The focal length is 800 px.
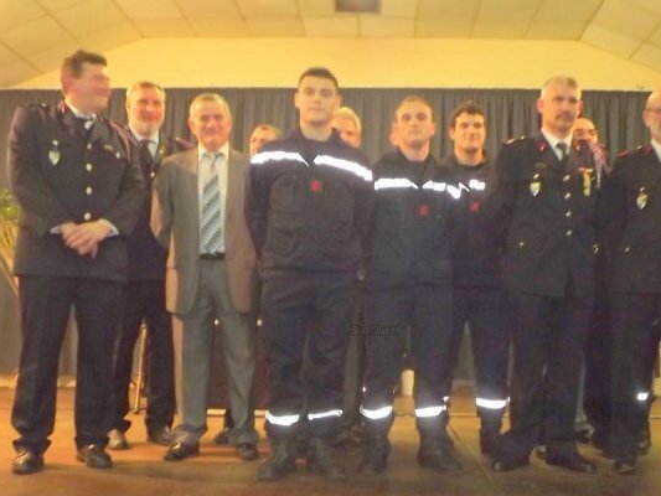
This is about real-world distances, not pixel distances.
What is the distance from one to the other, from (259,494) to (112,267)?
1.12 metres

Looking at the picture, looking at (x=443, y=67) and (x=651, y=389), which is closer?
(x=651, y=389)

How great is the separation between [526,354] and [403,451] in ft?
2.88

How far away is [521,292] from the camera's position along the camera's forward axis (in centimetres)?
323

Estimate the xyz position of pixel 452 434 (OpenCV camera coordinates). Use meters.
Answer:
(0.69, 1.05, 4.50)

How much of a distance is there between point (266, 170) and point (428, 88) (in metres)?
5.76

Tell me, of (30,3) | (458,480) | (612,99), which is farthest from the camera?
(612,99)

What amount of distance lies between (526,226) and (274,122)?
228 inches

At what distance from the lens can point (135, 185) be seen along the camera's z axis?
11.4ft

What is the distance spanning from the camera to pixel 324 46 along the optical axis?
8.81 metres

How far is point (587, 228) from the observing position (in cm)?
327

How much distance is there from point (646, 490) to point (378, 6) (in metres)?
5.98

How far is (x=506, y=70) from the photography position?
8673 mm

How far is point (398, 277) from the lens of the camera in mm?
3284

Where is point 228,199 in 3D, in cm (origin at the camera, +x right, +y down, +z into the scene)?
(-45, -22, 363)

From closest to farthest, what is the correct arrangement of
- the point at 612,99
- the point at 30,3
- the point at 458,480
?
1. the point at 458,480
2. the point at 30,3
3. the point at 612,99

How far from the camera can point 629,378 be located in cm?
325

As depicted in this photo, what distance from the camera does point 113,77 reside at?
8.92 m

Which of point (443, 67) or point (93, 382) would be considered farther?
point (443, 67)

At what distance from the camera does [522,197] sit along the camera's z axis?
3.29 metres

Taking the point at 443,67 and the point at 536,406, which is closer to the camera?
the point at 536,406

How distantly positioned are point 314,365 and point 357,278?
435 mm

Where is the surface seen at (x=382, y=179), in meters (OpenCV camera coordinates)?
(0.22, -0.29, 3.43)
